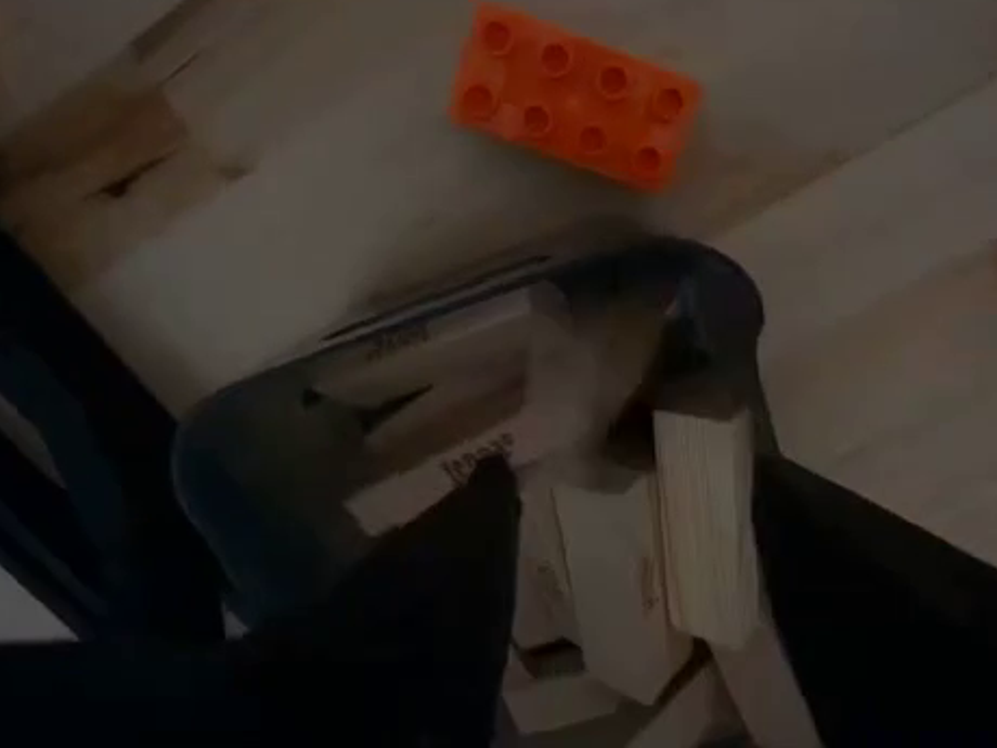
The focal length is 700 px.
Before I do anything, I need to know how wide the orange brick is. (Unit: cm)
3
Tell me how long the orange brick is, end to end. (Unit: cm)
6
